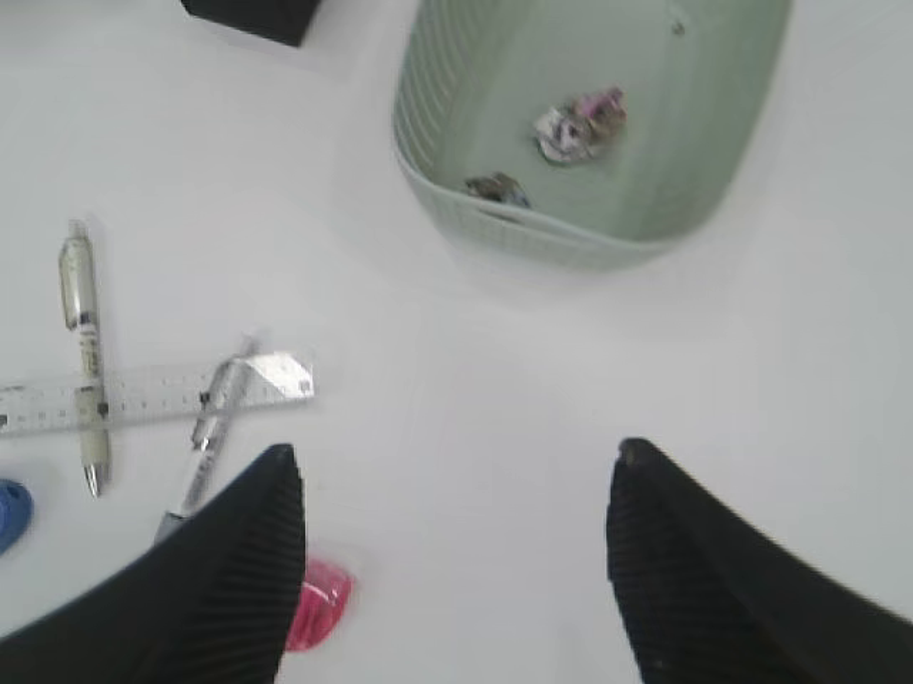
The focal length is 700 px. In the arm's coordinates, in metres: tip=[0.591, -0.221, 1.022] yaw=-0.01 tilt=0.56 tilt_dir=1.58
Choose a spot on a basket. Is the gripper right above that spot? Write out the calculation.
Basket: at (490, 63)
Going straight down, the gripper lands at: (451, 427)
Offset right in the image ≈ 0.024 m
Offset up in the image ≈ 0.206 m
Image right, in the arm's axes = (cos(yaw), sin(yaw)) = (cos(-0.01), sin(-0.01)) = (1.000, -0.010)
Image up, in the arm's axes = (-sin(yaw), cos(yaw)) = (0.010, 1.000)
Move = offset right * image right + offset up * image up = 0.024 * (1.000, -0.010) + 0.206 * (0.010, 1.000) = (0.026, 0.206) m
Target = tip + move = (0.591, -0.221) + (0.026, 0.206) = (0.617, -0.015) m
Length of the move = sqrt(0.026^2 + 0.206^2) = 0.208 m
Lined up (within 0.02 m)? 0.208 >= 0.02, so no
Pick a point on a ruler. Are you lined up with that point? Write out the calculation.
Ruler: at (157, 392)
Going straight down, the gripper lands at: (451, 427)
Offset right in the image ≈ -0.149 m
Offset up in the image ≈ 0.020 m
Image right, in the arm's axes = (cos(yaw), sin(yaw)) = (cos(-0.01), sin(-0.01)) = (1.000, -0.010)
Image up, in the arm's axes = (-sin(yaw), cos(yaw)) = (0.010, 1.000)
Move = offset right * image right + offset up * image up = -0.149 * (1.000, -0.010) + 0.020 * (0.010, 1.000) = (-0.149, 0.021) m
Target = tip + move = (0.591, -0.221) + (-0.149, 0.021) = (0.442, -0.200) m
Length of the move = sqrt((-0.149)^2 + 0.021^2) = 0.150 m
Lined up (within 0.02 m)? 0.150 >= 0.02, so no
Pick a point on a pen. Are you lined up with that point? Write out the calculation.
Pen: at (77, 270)
Going straight down, the gripper lands at: (451, 427)
Offset right in the image ≈ -0.198 m
Offset up in the image ≈ 0.086 m
Image right, in the arm's axes = (cos(yaw), sin(yaw)) = (cos(-0.01), sin(-0.01)) = (1.000, -0.010)
Image up, in the arm's axes = (-sin(yaw), cos(yaw)) = (0.010, 1.000)
Move = offset right * image right + offset up * image up = -0.198 * (1.000, -0.010) + 0.086 * (0.010, 1.000) = (-0.197, 0.088) m
Target = tip + move = (0.591, -0.221) + (-0.197, 0.088) = (0.394, -0.133) m
Length of the move = sqrt((-0.197)^2 + 0.088^2) = 0.216 m
Lined up (within 0.02 m)? 0.216 >= 0.02, so no
